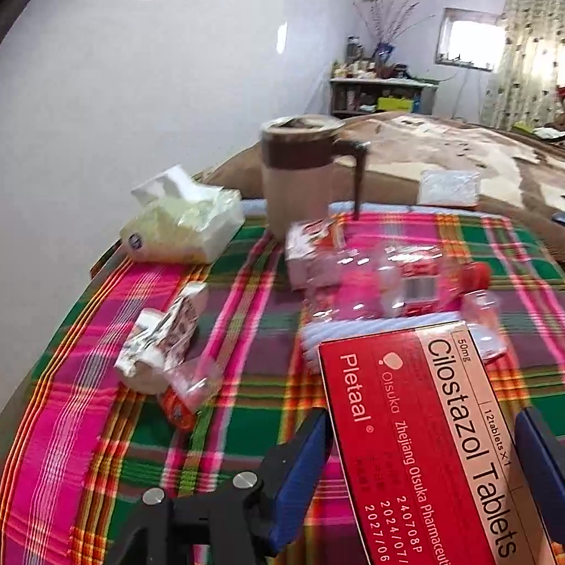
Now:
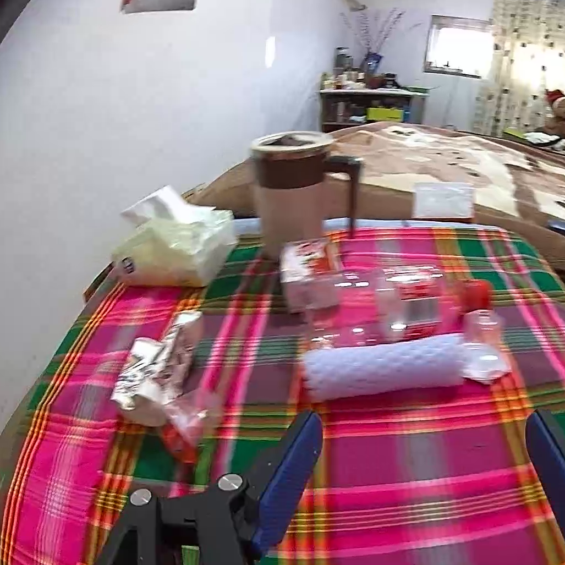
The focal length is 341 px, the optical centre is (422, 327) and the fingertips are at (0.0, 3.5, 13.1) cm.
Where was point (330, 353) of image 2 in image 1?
[330, 326]
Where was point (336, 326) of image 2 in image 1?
[337, 302]
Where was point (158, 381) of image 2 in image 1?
[160, 348]
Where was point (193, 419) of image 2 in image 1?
[193, 387]
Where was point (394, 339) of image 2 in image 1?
[392, 315]
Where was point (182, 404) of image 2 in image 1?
[183, 370]
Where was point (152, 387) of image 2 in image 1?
[155, 353]
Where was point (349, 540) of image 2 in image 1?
[341, 509]
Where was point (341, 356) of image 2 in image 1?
[341, 329]
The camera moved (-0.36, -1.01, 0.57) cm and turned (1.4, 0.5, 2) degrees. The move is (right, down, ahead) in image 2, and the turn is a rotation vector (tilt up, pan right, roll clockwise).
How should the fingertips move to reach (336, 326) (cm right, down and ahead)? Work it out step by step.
Match in image 1: (337, 302)
Lens distortion: small
With the camera's turn undone = (337, 302) rotated by (-1.4, -0.5, -2) degrees = (333, 313)
Shift in y = 313 - 326 = -13 px
Pixels from centre = 313 - 327 = -14 px
Depth = (focal length · move down - pixels from centre · move ahead) / shift = (341 · (-1.01) - (-14) · 0.57) / (-13) = (-344.41 - (-7.98)) / (-13) = -336.43 / (-13) = 25.9 cm
Right of the camera ≈ -6.7 cm
Down from the camera ≈ -0.1 cm
From the fingertips = (right, down, depth) - fingertips = (-6.7, -0.1, 25.9) - (0.0, 3.5, 13.1) = (-6.7, -3.6, 12.8) cm
Between the fingers? no
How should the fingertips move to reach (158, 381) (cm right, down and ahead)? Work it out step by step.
Match in image 1: (160, 348)
Lens distortion: too large to triangulate
Estimated depth ≈ 16.4 cm
Right of the camera ≈ -16.6 cm
Down from the camera ≈ 3.3 cm
From the fingertips = (right, down, depth) - fingertips = (-16.6, 3.3, 16.4) - (0.0, 3.5, 13.1) = (-16.6, -0.2, 3.3) cm
Between the fingers? no
